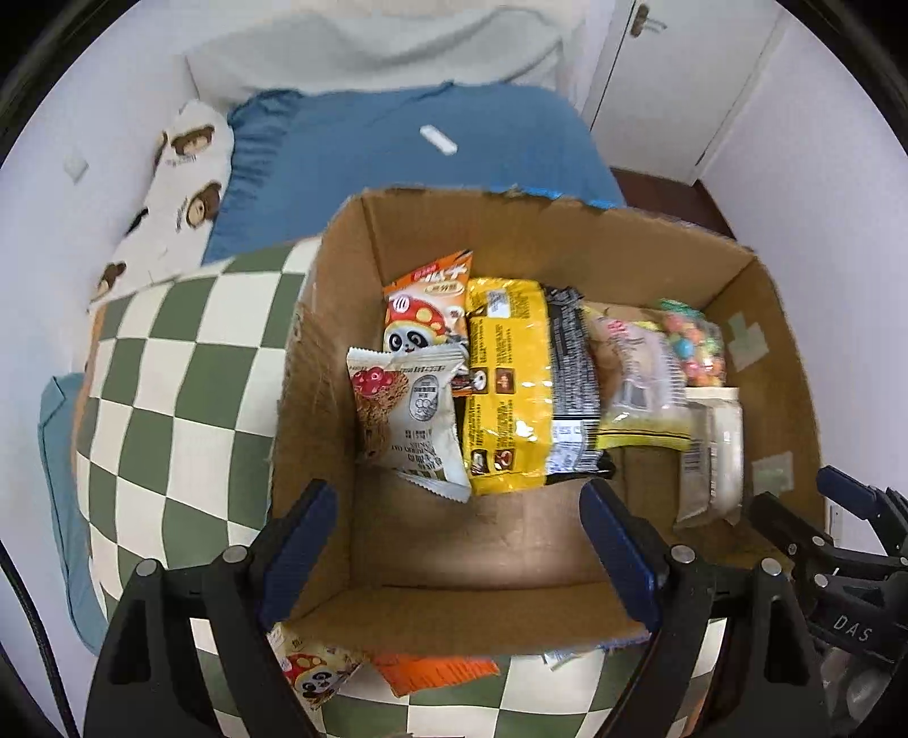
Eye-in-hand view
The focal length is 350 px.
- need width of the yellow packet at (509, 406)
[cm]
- 5.0 centimeters
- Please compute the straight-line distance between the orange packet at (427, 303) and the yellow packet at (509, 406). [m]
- 0.084 meters
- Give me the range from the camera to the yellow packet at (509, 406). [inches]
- 8.4 inches
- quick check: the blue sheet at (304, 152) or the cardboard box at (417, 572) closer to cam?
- the cardboard box
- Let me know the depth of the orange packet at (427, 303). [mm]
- 222 millimeters
